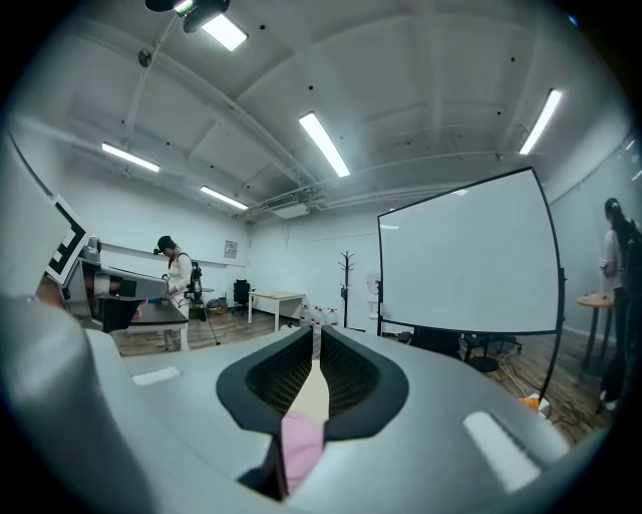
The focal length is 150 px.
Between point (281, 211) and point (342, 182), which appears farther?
point (281, 211)

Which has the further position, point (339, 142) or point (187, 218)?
point (187, 218)

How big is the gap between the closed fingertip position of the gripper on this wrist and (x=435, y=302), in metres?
1.061

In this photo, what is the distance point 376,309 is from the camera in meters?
2.637

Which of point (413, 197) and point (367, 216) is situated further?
point (367, 216)

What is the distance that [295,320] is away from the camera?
3.634 meters

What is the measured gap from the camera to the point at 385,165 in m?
2.130

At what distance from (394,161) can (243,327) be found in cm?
488.1

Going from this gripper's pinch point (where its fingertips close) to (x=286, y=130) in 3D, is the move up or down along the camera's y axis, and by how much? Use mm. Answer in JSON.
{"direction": "up", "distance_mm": 2161}

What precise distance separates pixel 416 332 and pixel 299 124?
328.2 cm

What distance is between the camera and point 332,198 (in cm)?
335.5

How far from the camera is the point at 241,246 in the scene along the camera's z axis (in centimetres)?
485.2

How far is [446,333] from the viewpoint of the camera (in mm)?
1050

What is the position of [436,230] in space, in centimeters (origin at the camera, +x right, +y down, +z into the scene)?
(77.6, -14.5, 83.9)

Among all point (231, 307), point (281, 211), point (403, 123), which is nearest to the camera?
point (403, 123)

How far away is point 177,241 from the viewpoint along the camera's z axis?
3.066 m

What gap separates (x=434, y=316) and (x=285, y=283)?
3.599 metres

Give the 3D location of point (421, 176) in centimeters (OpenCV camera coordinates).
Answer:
(222.6, -164.0, 268.6)

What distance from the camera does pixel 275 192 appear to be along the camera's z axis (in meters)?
3.893

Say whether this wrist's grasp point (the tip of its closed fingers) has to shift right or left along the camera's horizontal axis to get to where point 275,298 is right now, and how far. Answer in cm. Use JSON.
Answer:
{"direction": "left", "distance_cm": 84.9}

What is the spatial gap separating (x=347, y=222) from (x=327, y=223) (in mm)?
528

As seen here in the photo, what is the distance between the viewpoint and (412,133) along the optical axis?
2064 mm

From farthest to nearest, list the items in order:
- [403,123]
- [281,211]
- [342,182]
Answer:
[281,211] → [342,182] → [403,123]

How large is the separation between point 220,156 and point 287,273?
3180 mm

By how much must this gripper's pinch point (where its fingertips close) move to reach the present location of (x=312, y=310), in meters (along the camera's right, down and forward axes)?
(-0.120, 1.262, 3.191)

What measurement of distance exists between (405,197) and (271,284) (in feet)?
13.049

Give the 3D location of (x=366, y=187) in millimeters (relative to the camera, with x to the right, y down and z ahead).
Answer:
(1103, -1485, 3208)
